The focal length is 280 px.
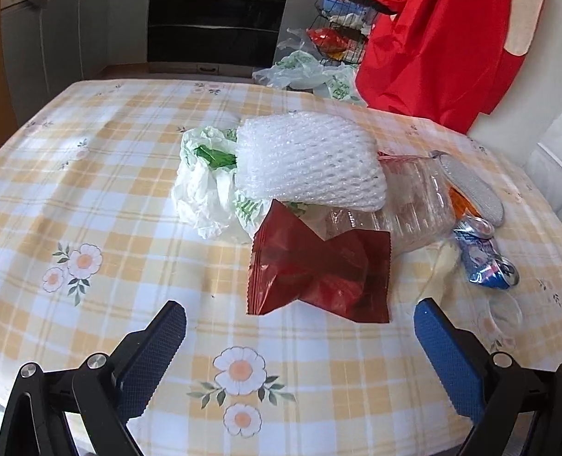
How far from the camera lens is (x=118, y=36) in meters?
1.391

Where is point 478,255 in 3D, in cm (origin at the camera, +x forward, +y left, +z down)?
(29.7, -25.0, 3.7)

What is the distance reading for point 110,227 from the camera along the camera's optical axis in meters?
0.249

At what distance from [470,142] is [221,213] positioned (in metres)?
0.638

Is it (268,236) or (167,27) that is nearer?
(268,236)

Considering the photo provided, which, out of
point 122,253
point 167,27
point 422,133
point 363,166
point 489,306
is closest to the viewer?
point 363,166

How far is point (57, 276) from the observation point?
0.201m

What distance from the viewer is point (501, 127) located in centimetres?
55.8

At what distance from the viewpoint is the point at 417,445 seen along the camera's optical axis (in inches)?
6.29

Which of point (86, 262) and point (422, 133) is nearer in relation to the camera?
point (86, 262)

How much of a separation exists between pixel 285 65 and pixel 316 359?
125.5 cm

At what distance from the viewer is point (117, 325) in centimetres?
19.1

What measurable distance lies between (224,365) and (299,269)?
93mm

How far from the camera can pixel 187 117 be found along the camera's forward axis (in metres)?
0.402

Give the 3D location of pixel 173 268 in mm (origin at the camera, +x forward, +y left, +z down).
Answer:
(236, 94, 36)

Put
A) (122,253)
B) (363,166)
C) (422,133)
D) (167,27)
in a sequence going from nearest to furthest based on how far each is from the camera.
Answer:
(363,166)
(122,253)
(422,133)
(167,27)

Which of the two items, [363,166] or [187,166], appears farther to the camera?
[187,166]

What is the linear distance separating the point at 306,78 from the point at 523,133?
850 millimetres

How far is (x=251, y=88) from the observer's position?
0.509 m

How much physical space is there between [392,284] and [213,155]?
0.211m

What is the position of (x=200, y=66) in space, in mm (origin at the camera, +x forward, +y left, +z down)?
(1688, 576, -1114)

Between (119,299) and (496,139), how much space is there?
87.5 cm

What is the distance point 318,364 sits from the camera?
0.203 meters
